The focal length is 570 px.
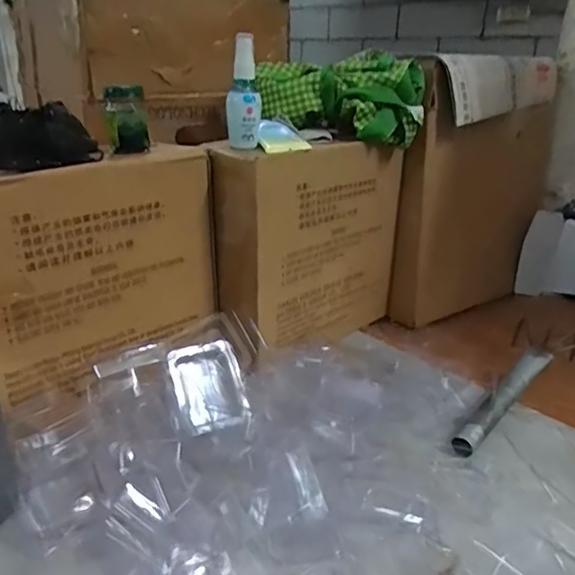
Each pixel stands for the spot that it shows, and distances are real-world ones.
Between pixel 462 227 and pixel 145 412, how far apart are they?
21.07 inches

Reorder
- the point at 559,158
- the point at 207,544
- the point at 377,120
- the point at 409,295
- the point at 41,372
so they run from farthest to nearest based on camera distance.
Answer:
the point at 559,158, the point at 409,295, the point at 377,120, the point at 41,372, the point at 207,544

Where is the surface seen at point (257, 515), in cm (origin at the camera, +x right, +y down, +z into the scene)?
(-2.4, 18.8, 46.7)

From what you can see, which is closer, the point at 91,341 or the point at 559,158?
the point at 91,341

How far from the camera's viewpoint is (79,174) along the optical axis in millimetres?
546

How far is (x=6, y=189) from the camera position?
0.490 m

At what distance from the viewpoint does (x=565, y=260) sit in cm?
100.2

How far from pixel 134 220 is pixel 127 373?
0.160 m

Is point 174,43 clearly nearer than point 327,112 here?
No

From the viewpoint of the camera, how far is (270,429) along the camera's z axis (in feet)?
1.745

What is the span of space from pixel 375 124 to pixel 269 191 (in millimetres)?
191

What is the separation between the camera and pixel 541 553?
18.26 inches

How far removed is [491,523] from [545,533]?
4.5cm

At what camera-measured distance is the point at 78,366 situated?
1.964 ft

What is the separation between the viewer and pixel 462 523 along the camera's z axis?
48.7 centimetres

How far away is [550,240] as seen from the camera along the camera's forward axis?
38.63 inches

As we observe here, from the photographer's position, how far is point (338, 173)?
70.7 cm

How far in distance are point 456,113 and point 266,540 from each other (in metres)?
0.579

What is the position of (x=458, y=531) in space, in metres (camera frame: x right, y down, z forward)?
(0.144, 0.206, 0.479)

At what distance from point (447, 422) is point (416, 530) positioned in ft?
0.523

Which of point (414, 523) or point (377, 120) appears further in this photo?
point (377, 120)

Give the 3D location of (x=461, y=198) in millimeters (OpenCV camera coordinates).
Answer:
(256, -130, 834)

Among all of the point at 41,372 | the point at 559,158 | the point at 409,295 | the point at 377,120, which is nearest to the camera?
the point at 41,372
